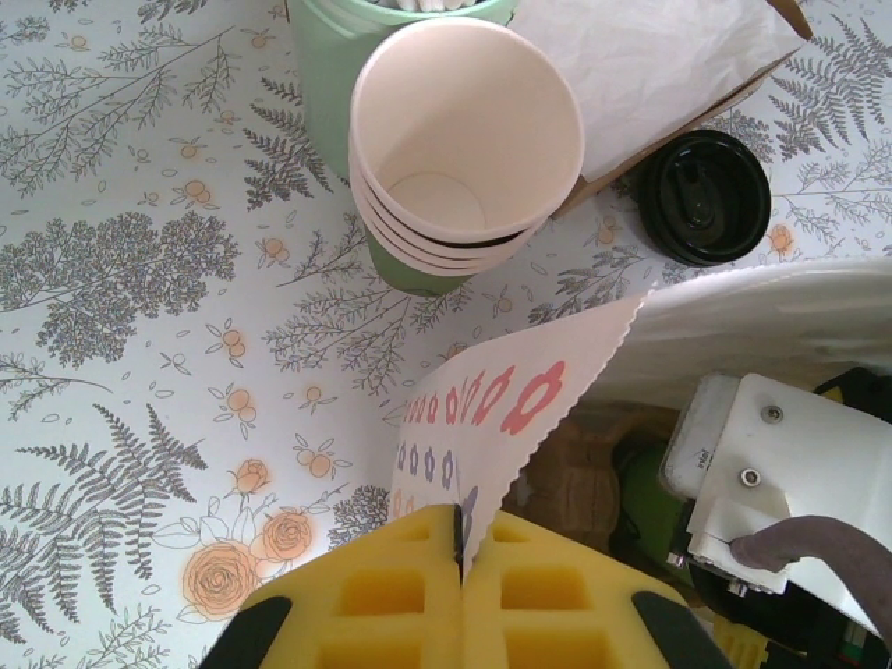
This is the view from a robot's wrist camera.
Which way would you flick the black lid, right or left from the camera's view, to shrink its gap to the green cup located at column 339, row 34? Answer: Left
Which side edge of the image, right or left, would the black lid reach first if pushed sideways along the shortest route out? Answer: Right
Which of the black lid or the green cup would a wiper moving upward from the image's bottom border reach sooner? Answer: The black lid
